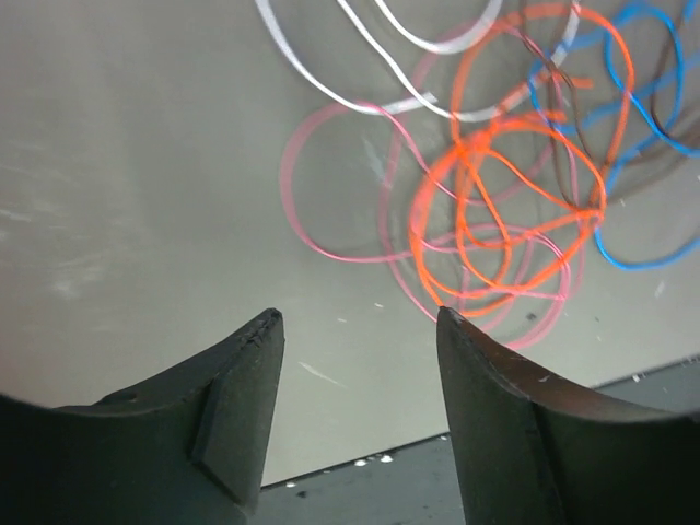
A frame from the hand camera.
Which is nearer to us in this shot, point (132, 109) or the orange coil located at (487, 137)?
point (132, 109)
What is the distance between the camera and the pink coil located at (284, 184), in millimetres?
approximately 196 mm
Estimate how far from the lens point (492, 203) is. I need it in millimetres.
approximately 225 mm
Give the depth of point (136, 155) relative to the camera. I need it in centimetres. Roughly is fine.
approximately 18 cm
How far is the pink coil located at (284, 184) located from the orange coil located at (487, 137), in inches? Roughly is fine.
approximately 4 in
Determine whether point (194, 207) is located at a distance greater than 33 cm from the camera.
no
